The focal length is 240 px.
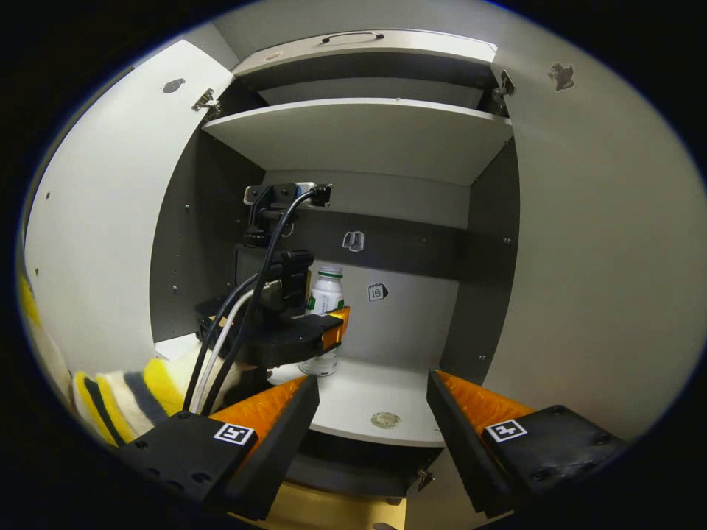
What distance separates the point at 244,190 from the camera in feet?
1.58

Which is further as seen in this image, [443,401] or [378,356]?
[378,356]

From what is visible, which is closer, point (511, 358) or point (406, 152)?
point (511, 358)

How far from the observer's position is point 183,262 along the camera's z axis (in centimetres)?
34.8

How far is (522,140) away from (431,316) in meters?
0.40

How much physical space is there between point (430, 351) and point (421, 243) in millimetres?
262

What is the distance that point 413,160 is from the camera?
1.265ft

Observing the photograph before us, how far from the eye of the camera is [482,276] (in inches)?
12.01

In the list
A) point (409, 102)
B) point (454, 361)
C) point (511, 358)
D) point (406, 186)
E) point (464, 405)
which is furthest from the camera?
point (406, 186)

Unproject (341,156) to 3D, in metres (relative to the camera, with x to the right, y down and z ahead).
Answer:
(-0.027, -0.244, 0.418)

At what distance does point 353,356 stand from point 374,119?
0.50m

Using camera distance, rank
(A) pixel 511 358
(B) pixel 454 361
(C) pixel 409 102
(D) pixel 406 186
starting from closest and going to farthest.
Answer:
(A) pixel 511 358 → (C) pixel 409 102 → (B) pixel 454 361 → (D) pixel 406 186

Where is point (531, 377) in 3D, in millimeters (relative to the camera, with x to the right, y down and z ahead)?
(129, 93, 115)

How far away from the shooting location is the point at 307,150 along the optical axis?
0.41 m

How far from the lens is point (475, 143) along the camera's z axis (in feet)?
0.89

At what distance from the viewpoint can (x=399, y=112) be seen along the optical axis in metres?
0.25

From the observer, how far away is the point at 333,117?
0.28m

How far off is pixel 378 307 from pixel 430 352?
16.3cm

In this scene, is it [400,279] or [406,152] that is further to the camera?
[400,279]

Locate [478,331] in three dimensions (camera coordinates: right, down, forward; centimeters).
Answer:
(17.1, 10.4, 27.7)

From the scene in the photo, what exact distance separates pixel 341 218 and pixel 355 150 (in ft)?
0.55

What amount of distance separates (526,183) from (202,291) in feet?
1.82

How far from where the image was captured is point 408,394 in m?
0.32
